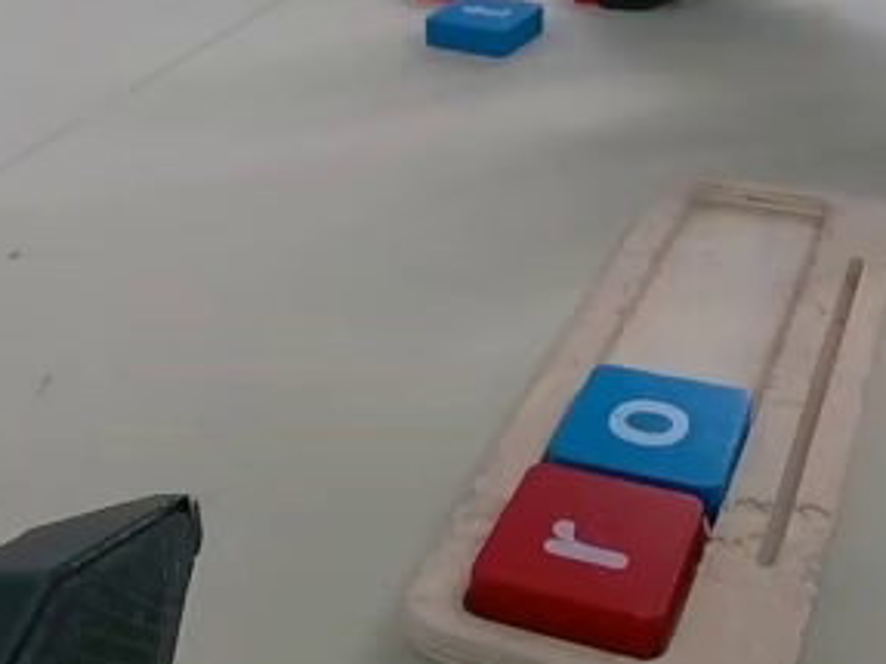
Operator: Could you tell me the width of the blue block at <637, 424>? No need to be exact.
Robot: about 3 centimetres
